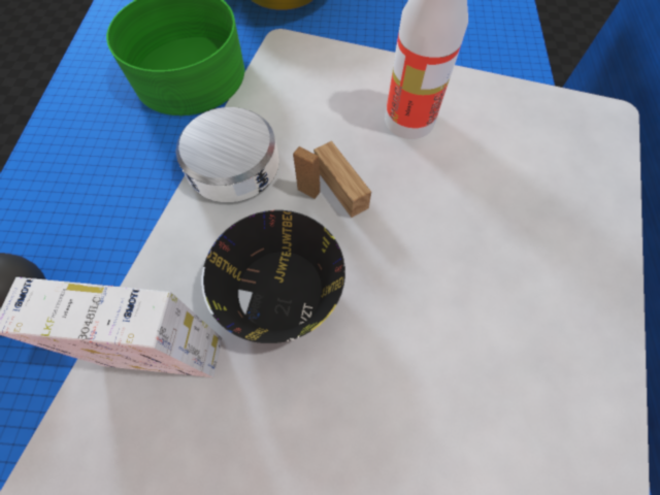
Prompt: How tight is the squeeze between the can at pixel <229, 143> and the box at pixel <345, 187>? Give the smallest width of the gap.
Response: 3 centimetres

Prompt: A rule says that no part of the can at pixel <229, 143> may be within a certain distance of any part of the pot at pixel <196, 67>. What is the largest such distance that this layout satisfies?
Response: 3 centimetres

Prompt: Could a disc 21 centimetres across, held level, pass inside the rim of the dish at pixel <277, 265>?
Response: No

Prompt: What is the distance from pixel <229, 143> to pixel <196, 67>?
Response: 8 centimetres

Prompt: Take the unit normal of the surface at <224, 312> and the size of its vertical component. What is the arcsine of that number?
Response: 24°

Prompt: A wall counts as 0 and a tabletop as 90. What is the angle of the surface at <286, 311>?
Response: 90°

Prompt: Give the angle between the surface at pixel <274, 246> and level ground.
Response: 65°

